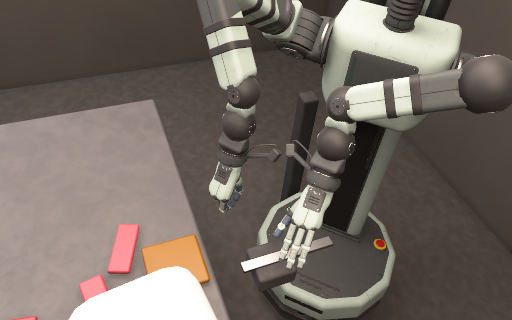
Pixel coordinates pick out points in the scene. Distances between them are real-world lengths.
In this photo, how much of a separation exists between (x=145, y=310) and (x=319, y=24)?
0.71 meters

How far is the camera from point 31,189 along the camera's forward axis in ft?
3.55

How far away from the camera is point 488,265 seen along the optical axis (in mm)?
1863

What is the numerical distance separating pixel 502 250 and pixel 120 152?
1734mm

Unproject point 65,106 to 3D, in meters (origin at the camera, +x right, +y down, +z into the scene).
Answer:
(-1.098, -0.308, 2.425)

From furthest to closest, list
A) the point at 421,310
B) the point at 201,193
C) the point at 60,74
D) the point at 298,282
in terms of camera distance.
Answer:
1. the point at 60,74
2. the point at 201,193
3. the point at 421,310
4. the point at 298,282

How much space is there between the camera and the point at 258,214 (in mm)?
1974

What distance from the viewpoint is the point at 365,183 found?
1.41 m

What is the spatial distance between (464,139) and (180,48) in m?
1.77

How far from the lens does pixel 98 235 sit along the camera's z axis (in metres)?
1.00

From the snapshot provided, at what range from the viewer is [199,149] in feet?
7.39

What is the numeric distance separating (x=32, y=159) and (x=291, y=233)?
0.79 m

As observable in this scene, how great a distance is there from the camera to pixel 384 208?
6.731 ft

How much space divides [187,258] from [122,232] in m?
0.17

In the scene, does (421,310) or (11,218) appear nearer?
(11,218)

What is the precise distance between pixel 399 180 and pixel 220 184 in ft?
5.06

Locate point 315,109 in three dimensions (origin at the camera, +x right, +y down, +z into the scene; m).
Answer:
(0.212, -0.180, 1.498)

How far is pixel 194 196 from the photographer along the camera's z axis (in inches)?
79.68

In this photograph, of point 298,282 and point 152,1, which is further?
point 152,1

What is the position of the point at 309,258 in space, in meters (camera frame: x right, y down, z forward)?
(0.196, 0.361, 1.541)

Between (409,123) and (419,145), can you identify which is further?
(419,145)

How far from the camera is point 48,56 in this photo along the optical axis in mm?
2454

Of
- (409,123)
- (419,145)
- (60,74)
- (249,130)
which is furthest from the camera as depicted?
(60,74)
